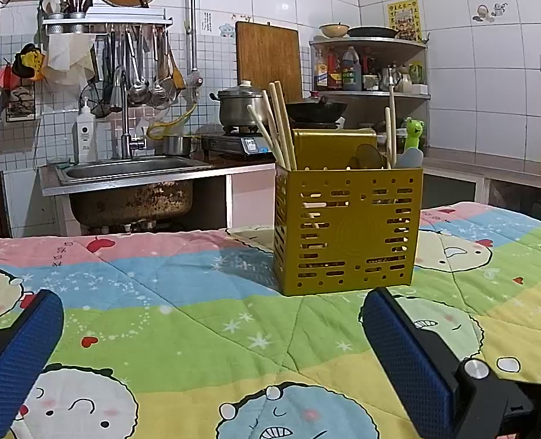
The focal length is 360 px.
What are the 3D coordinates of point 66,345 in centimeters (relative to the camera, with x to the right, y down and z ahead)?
(-16.3, 10.8, 25.4)

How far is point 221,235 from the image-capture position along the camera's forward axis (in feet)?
1.665

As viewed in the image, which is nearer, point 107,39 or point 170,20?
point 107,39

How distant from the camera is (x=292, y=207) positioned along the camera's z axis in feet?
1.153

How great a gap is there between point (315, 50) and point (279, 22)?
0.310 meters

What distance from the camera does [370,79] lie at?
203.1 centimetres

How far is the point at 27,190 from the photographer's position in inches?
51.93

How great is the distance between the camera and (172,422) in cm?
19.6

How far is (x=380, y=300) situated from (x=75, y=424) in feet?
0.641

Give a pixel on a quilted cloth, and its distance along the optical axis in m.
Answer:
[151,322], 0.304 m

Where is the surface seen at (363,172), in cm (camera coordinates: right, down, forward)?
(9.3, -4.5, 35.3)

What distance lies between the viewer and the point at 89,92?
135.8 centimetres

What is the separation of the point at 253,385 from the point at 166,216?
3.481ft

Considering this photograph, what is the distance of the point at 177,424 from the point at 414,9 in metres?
2.491

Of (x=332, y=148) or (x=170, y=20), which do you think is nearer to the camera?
(x=332, y=148)

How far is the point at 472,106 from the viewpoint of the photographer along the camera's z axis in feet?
6.010

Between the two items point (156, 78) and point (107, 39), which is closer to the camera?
point (107, 39)

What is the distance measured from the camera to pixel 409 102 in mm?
2156
